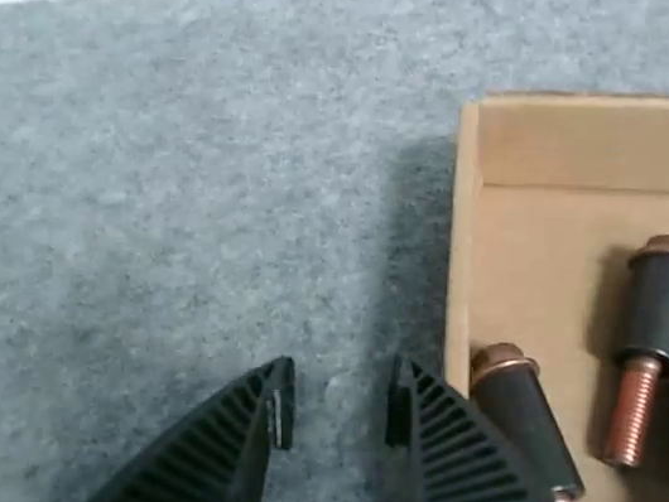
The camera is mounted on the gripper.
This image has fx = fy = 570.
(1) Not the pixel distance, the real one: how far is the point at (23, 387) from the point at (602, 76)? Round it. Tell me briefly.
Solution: I get 26 centimeters.
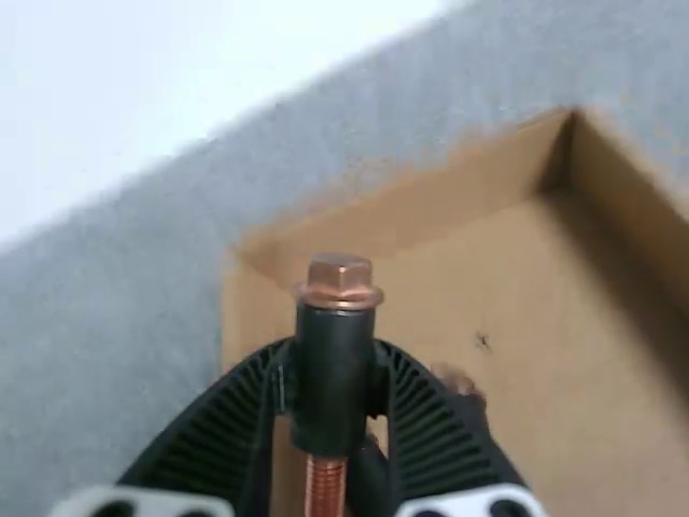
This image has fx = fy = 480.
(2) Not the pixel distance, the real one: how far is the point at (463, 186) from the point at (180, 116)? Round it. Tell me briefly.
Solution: I get 21 centimeters.
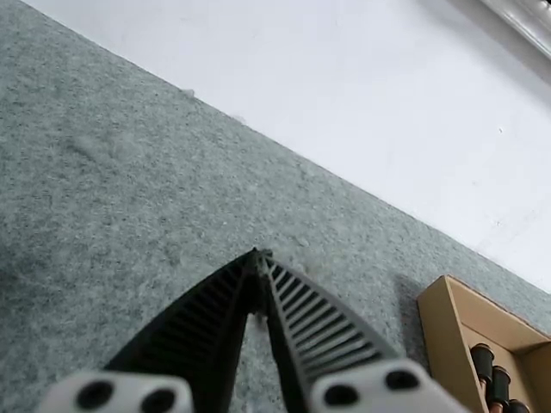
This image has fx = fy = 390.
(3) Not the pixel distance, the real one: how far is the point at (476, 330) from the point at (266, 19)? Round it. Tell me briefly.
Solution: I get 38 centimeters.
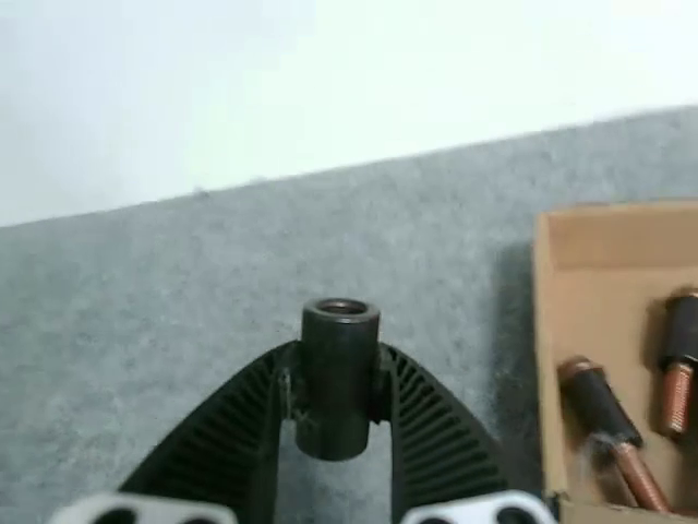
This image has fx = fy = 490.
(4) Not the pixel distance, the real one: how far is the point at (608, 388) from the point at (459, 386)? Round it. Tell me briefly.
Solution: I get 7 centimeters.
